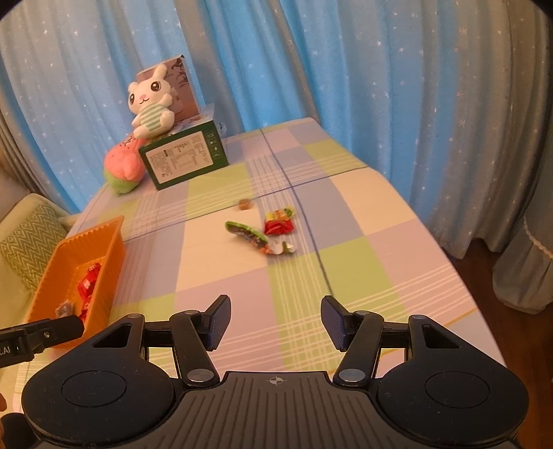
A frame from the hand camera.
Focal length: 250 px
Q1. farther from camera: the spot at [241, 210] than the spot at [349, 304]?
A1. Yes.

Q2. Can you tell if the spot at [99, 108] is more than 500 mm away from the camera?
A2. Yes.

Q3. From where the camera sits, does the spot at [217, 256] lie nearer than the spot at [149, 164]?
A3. Yes.

